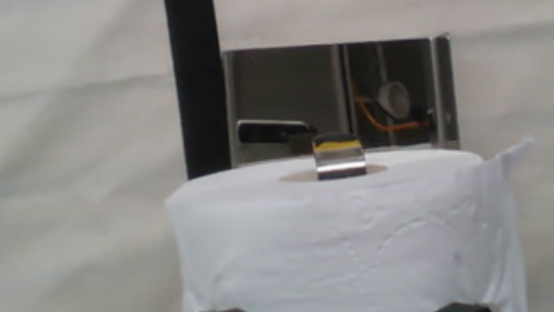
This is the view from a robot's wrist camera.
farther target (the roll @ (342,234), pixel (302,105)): Pixel (302,105)
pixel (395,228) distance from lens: 8 inches
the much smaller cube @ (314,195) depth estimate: Much smaller cube not visible
